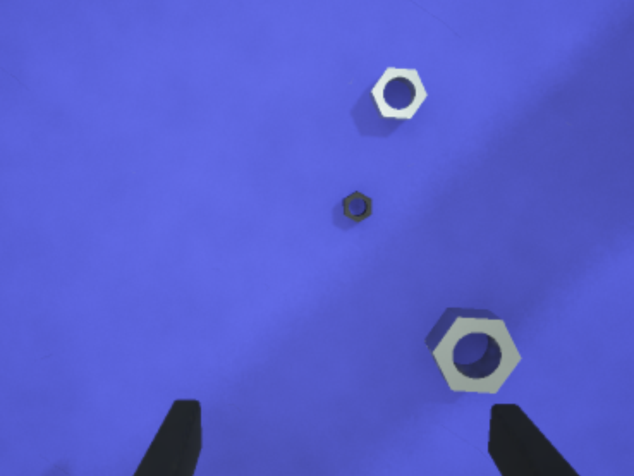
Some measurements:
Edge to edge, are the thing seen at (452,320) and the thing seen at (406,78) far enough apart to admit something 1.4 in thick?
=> Yes
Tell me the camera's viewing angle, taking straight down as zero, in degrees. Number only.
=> 7
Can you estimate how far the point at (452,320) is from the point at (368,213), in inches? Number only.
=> 1.8
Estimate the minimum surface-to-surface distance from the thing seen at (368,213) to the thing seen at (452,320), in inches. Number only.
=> 1.7
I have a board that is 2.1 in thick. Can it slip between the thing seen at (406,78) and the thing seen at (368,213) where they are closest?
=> No
